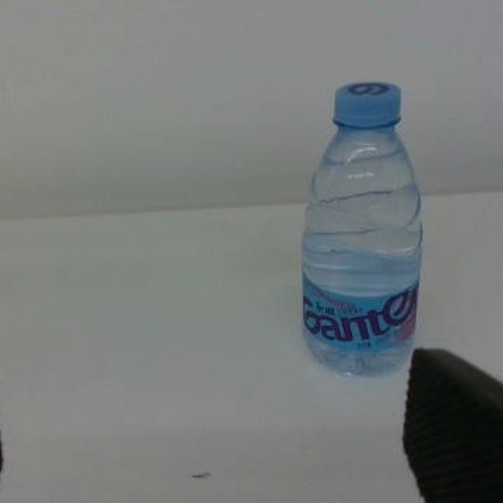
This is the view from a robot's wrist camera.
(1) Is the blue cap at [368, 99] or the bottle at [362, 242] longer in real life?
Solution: the bottle
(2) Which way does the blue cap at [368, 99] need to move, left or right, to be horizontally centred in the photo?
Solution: left
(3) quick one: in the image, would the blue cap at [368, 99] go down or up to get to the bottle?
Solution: down
